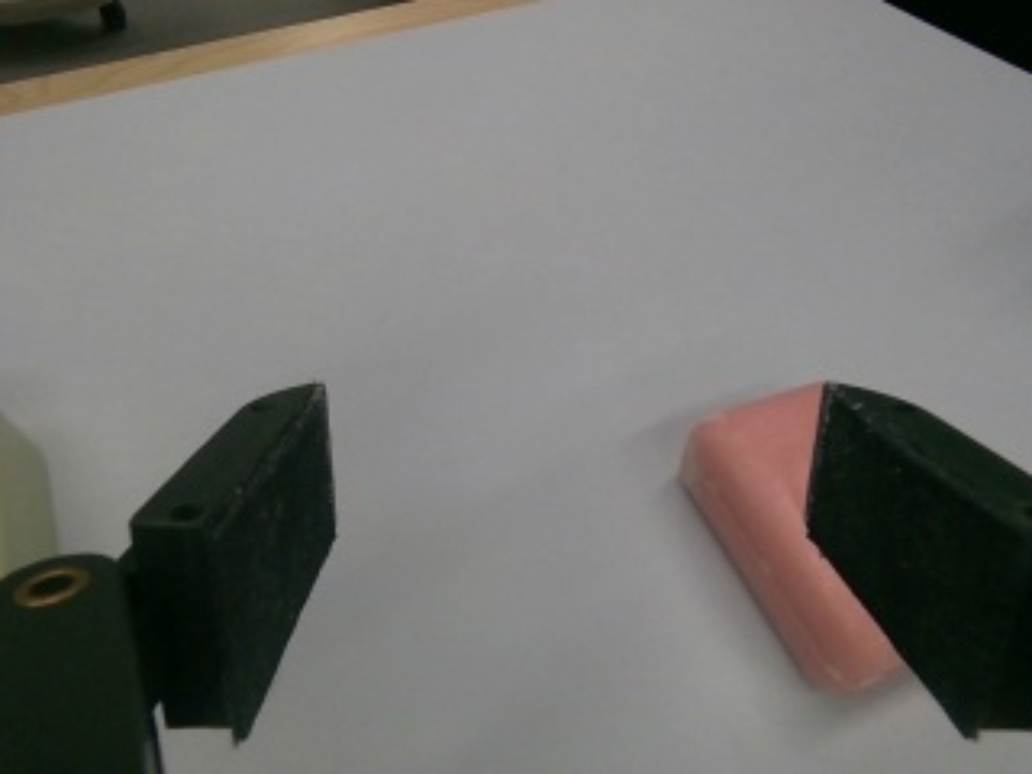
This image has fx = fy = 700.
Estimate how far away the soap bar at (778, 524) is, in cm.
18.1
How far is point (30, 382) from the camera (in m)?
0.225
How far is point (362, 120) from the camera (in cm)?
33.2
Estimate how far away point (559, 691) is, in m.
0.176
